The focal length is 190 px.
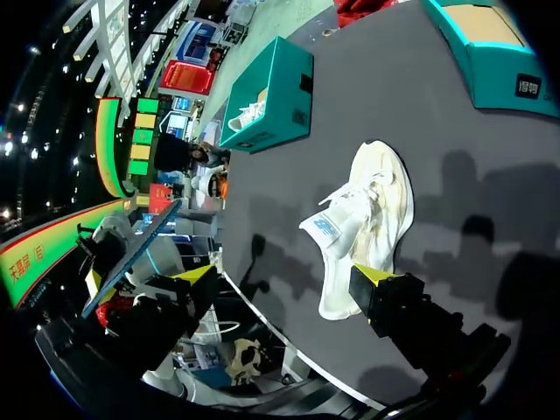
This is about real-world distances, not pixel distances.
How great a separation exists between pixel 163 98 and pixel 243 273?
308.75 inches

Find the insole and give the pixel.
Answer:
[132,255]

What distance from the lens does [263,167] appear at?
0.650 meters

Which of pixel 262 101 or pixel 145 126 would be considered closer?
pixel 262 101

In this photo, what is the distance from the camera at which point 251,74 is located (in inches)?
23.16

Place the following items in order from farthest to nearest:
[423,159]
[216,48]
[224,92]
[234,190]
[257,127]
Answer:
[216,48] > [224,92] > [234,190] > [257,127] > [423,159]

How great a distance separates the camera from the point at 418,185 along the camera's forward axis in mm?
238

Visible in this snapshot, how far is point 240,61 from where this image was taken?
3.572 metres

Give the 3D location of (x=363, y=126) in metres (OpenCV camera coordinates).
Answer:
(0.161, -0.151, 0.329)

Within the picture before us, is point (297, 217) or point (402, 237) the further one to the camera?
point (297, 217)

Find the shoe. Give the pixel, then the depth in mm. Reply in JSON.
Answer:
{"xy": [372, 215], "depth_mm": 217}

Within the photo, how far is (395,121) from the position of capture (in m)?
0.270

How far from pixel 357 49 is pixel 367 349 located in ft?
2.269

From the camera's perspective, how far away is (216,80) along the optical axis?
5.566 meters

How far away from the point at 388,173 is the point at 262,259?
1.663ft

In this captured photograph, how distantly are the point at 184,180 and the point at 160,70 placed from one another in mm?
4967

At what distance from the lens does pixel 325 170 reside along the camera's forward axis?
411 millimetres

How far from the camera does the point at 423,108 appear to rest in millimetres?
220

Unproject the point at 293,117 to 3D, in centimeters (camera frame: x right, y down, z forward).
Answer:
(2.4, -20.7, 43.0)
